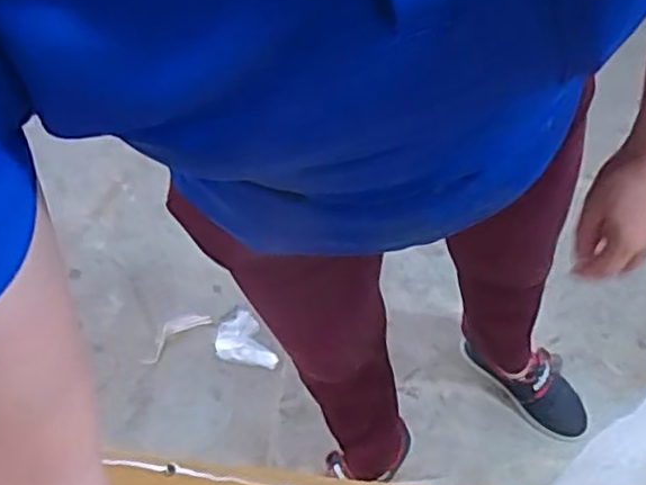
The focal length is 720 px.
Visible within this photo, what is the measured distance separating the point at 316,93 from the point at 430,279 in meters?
1.14

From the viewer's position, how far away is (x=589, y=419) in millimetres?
1219

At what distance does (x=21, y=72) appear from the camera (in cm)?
23.3

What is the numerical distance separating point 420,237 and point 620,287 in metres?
0.93

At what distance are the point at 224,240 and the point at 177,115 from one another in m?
0.38

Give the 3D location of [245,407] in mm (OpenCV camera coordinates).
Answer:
(-137, 294, 1287)

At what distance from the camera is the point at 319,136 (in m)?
0.33

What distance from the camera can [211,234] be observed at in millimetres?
649

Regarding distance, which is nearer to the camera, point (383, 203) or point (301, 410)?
point (383, 203)

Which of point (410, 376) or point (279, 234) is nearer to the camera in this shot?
point (279, 234)

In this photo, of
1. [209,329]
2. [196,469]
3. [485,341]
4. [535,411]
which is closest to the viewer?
[196,469]

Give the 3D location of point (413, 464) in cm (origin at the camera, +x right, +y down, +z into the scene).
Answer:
(15.6, 38.2, 124.3)

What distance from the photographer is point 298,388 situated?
128.5cm

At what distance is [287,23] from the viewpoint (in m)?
0.25

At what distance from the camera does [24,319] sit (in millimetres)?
293

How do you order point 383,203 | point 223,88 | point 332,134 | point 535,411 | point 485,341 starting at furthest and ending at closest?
point 535,411
point 485,341
point 383,203
point 332,134
point 223,88

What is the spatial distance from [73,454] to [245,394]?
98.4cm

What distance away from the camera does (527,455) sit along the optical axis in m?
1.19

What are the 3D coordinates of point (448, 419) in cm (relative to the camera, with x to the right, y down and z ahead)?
(21.7, 30.5, 124.3)

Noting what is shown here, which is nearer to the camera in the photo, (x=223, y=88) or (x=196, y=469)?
(x=223, y=88)

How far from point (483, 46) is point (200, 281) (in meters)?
1.20

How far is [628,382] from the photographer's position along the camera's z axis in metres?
1.25

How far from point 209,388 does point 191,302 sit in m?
0.18
